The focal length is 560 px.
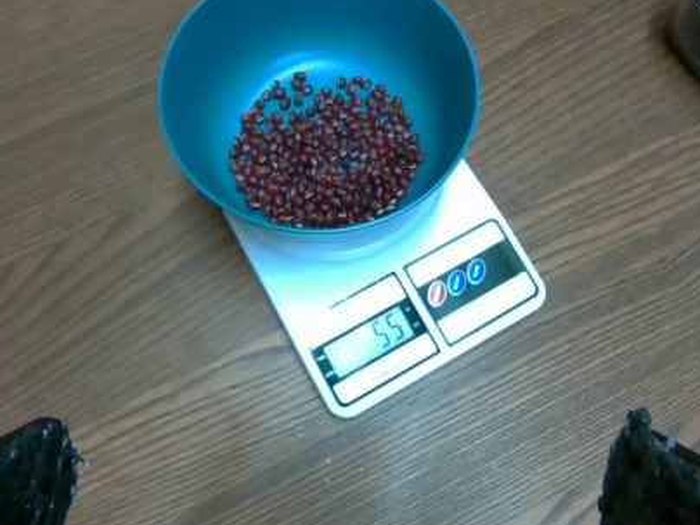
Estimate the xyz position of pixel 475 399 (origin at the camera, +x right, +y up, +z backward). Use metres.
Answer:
(0.076, -0.083, -0.343)

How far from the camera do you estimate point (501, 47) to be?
421mm

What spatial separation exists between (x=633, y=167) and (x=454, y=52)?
0.562ft

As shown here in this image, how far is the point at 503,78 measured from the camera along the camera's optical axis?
413mm

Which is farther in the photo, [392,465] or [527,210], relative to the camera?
[527,210]

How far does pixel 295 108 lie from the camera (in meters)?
0.355

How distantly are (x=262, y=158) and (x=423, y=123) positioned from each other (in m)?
0.100

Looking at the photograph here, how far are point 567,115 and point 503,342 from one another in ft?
0.574

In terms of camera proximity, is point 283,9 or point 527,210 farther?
point 527,210

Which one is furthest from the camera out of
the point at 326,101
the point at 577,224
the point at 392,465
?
the point at 577,224

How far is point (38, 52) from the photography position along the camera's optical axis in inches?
16.46

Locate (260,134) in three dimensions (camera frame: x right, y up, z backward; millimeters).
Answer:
(-55, 79, -344)

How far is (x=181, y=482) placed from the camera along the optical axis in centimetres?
32.7

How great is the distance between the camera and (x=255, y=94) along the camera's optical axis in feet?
1.158

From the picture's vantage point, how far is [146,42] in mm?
420

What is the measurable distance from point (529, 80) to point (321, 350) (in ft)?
0.825

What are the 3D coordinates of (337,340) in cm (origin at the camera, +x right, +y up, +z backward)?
(-0.8, -4.6, -33.4)

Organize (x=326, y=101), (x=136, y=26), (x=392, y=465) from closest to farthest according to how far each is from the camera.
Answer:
(x=392, y=465) < (x=326, y=101) < (x=136, y=26)

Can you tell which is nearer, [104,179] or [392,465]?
[392,465]

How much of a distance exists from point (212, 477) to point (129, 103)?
264mm

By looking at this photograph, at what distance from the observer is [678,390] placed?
0.346 metres

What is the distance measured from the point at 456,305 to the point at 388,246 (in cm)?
5.4

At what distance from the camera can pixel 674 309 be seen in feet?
1.186
